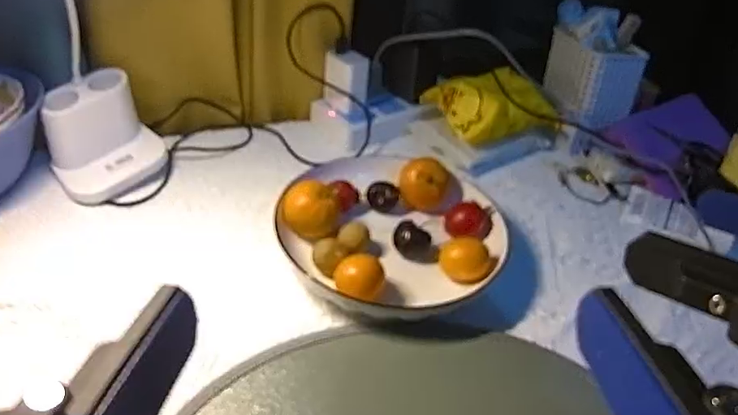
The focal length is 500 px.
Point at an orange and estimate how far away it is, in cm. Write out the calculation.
Position in the image: (308, 207)
Edge pixels: (287, 190), (336, 229)
Apparent size = √((336 − 287)² + (229 − 190)²) = 63 px
Physical size ≈ 4.6 cm
Depth = focal length × physical size / apparent size = 500 × 4.6 / 63 = 36.5 cm
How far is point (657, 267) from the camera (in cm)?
13.9
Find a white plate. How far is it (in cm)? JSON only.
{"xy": [412, 284], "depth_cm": 35.0}
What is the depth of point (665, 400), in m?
0.07
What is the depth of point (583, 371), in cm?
29.6
